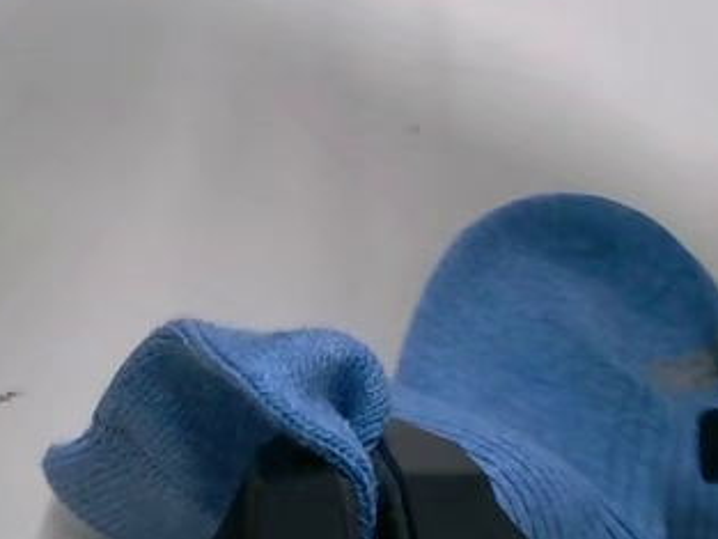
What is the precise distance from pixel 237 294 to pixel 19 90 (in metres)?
0.067

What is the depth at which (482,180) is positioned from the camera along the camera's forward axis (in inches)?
8.76

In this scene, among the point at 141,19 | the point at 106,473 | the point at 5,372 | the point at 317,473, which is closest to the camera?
the point at 317,473

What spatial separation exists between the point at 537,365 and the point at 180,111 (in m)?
0.095

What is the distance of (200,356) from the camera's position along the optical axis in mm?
85

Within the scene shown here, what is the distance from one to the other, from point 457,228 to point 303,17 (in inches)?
3.12

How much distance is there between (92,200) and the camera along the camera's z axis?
0.568 ft

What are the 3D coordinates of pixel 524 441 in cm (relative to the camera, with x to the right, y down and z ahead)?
(2.8, 3.0, 15.6)

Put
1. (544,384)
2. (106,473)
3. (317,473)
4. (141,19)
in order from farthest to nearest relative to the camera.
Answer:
(141,19) > (544,384) > (106,473) > (317,473)

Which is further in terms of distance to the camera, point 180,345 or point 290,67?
point 290,67

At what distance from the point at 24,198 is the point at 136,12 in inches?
2.90

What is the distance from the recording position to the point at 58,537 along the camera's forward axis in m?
0.124

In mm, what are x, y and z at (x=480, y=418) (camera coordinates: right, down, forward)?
(21, 26, 158)

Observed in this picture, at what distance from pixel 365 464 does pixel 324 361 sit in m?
0.012

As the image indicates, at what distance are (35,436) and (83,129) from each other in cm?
7.6

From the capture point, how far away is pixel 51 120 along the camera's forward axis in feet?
0.606

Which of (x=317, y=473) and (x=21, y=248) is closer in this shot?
(x=317, y=473)

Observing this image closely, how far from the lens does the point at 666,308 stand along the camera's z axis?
199 mm

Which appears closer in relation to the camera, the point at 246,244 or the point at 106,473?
the point at 106,473

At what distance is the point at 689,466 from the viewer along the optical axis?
0.173 metres

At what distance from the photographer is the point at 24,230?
0.531 ft

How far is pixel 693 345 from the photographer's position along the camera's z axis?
0.196 meters

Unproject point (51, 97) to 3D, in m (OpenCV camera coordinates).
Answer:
(-0.066, -0.037, 0.190)
